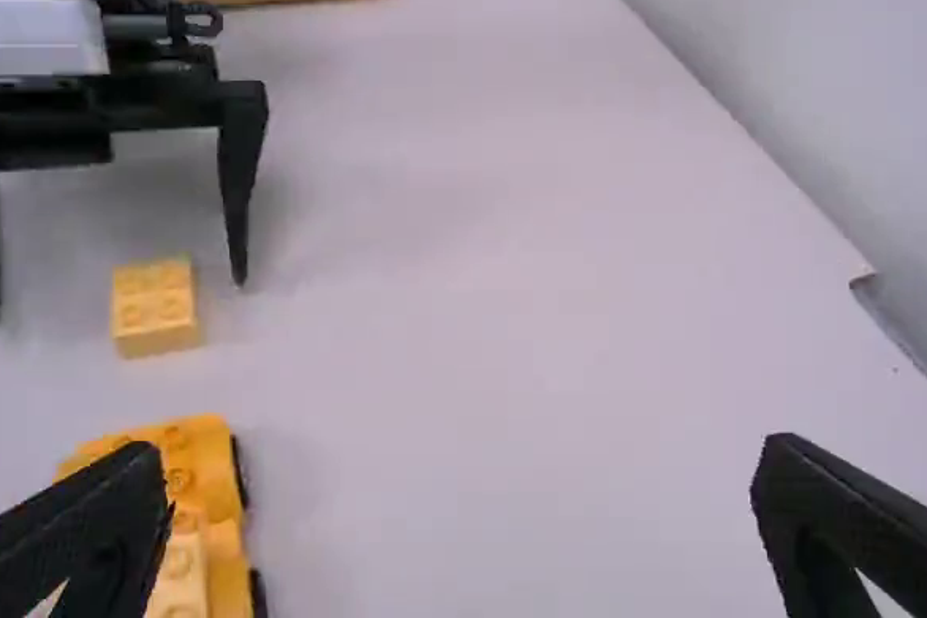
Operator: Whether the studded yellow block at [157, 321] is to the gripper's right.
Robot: No.
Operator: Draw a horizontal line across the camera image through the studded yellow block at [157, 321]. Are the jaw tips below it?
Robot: Yes.
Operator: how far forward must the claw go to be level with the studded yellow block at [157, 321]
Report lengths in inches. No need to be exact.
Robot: Around 6 inches.
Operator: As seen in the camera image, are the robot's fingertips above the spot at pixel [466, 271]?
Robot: No.
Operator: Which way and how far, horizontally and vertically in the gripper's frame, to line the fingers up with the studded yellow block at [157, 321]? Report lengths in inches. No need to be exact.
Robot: Left 5 inches, down 3 inches.
